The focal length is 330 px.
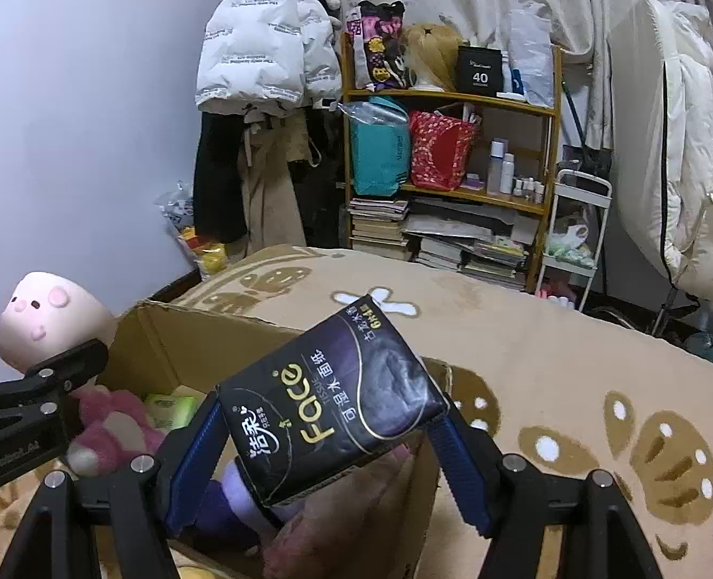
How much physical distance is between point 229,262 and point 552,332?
1048 mm

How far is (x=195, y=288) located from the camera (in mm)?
506

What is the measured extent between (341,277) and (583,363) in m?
0.359

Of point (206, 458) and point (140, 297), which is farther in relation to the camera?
point (140, 297)

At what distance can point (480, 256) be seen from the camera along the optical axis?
3.543 ft

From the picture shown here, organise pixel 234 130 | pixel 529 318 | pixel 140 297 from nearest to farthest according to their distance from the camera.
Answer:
pixel 529 318
pixel 234 130
pixel 140 297

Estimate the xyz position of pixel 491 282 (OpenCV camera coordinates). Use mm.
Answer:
(474, -31, 1096)

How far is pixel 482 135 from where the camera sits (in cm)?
104.1

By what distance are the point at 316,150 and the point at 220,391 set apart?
1164 millimetres

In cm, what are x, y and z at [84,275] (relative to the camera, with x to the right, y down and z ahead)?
(-89.8, -6.4, 82.9)

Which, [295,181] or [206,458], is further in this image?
[295,181]

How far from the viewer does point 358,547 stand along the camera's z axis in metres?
0.170

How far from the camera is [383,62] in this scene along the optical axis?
869 millimetres

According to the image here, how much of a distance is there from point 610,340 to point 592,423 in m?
0.182

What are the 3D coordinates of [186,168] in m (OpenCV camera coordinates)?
(-0.635, -0.475, 1.085)

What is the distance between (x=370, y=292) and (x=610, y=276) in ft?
3.915

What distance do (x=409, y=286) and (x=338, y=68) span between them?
31.76 inches

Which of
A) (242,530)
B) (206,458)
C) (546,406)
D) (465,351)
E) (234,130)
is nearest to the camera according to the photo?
(206,458)

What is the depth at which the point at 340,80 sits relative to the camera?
0.895 m

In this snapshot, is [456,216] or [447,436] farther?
[456,216]

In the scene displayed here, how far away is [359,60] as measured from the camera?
86.7cm

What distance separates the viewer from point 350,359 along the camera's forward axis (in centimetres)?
10.0

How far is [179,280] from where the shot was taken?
3.977 feet
